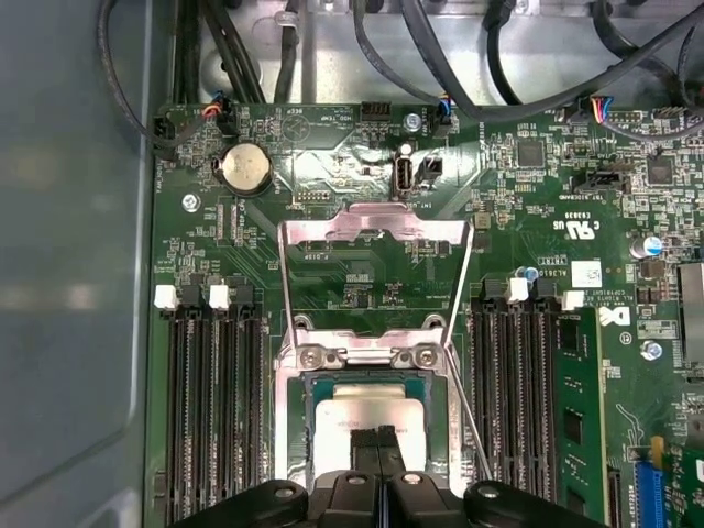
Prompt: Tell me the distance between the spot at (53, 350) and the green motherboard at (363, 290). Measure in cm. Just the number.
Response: 10.9

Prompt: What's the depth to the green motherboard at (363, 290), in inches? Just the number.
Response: 7.2

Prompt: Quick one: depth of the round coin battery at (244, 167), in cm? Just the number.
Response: 18.1

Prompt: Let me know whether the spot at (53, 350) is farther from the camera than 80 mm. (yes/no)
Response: yes

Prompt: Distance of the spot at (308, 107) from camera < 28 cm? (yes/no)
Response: yes

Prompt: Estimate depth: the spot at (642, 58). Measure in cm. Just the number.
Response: 17.8

